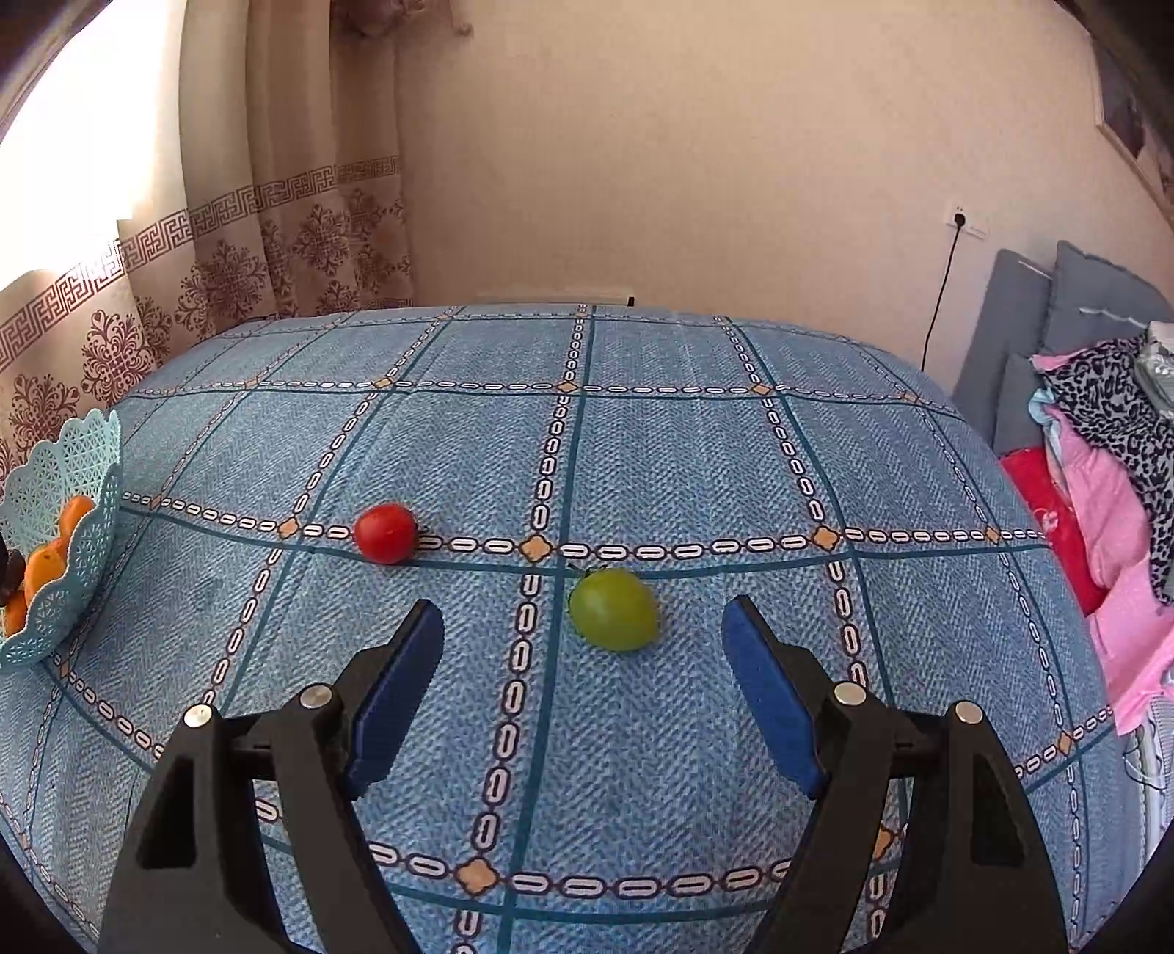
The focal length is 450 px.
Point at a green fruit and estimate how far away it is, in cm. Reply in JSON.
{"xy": [613, 607], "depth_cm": 14.5}
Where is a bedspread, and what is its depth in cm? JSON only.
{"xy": [572, 796], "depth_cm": 11.6}
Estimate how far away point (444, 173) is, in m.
0.893
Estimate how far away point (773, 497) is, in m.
0.203
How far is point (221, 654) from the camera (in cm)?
13.8
